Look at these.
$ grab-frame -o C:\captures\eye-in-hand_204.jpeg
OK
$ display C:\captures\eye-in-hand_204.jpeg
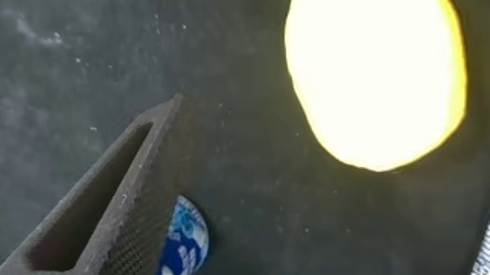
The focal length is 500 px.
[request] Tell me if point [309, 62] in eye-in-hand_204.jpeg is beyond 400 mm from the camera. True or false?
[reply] False
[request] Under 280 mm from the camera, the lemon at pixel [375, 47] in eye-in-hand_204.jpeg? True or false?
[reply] True
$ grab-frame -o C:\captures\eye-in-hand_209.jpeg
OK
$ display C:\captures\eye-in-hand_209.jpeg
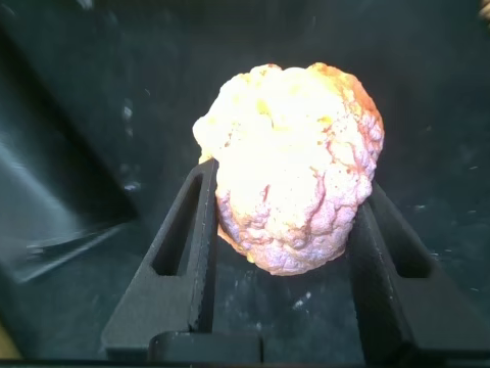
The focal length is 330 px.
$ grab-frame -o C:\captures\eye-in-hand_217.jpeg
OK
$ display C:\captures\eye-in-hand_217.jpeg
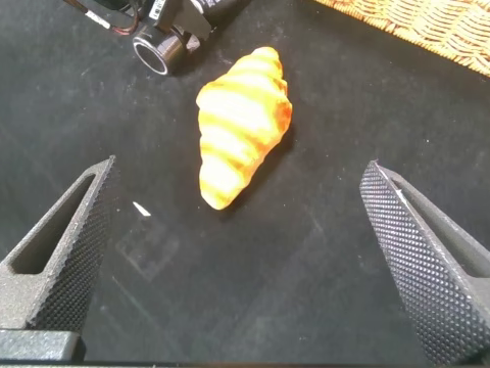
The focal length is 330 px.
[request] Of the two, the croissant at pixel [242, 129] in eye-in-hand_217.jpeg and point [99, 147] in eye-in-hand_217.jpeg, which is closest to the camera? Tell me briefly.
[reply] It's the croissant at pixel [242, 129] in eye-in-hand_217.jpeg.
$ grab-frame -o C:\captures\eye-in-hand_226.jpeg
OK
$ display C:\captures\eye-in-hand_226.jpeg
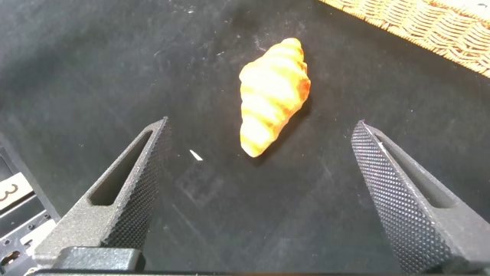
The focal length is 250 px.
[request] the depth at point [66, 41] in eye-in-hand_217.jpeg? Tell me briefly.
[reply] Approximately 385 mm.
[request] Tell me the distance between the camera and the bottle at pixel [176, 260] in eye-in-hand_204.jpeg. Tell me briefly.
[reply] Roughly 215 mm from the viewpoint.
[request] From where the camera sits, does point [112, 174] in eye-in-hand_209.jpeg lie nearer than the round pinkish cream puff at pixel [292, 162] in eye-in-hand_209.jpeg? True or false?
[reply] False
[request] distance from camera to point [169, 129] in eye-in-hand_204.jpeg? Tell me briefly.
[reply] The depth is 115 mm.
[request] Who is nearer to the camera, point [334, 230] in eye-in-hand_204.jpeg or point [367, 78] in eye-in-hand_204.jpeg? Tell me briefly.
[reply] The nearer one is point [367, 78] in eye-in-hand_204.jpeg.
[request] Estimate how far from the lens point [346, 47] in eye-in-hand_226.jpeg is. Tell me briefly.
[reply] Roughly 310 mm from the viewpoint.
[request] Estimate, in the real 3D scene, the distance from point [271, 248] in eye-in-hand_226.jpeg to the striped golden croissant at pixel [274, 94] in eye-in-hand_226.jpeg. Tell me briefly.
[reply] My estimate is 167 mm.
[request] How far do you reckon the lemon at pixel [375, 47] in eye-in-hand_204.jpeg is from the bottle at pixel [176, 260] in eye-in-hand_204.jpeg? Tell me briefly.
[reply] It's about 124 mm.
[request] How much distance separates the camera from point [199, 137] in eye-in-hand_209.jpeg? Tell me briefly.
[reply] I'd estimate 120 mm.
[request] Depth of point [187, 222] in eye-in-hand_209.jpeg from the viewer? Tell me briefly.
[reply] Depth: 97 mm.
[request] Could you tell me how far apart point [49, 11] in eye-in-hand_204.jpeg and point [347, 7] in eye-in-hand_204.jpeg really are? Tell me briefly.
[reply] Best guess: 142 mm.
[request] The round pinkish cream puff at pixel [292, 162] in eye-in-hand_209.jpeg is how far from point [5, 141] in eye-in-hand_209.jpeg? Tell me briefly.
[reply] I'd say 116 mm.
